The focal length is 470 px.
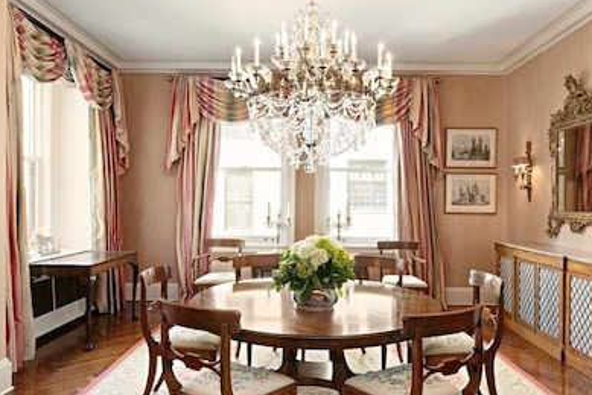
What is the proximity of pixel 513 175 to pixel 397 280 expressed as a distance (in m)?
2.21

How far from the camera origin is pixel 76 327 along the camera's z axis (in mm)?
4866

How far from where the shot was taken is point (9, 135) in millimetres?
3659

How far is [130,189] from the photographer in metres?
5.88

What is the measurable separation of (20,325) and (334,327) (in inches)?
107

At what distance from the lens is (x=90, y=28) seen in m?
4.76

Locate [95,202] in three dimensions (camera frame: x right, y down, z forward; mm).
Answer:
(-2180, 65, 5178)

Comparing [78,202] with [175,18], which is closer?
[175,18]

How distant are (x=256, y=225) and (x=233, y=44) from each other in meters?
2.14

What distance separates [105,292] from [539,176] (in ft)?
16.0

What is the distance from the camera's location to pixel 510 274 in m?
4.76

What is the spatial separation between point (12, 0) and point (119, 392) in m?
3.15

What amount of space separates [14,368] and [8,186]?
1.36 metres

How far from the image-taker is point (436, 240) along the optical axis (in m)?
5.66

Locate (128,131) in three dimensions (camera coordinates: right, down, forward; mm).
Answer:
(-2052, -806, 5869)

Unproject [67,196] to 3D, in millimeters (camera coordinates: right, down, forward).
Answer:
(-2538, -1, 5313)

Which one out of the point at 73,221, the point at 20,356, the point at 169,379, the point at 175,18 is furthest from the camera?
the point at 73,221

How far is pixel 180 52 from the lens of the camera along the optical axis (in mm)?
5455

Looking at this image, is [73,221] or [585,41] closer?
[585,41]

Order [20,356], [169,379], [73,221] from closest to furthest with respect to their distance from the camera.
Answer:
[169,379] → [20,356] → [73,221]

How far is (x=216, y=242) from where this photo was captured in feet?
17.2

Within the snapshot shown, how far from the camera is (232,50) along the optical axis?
5430mm
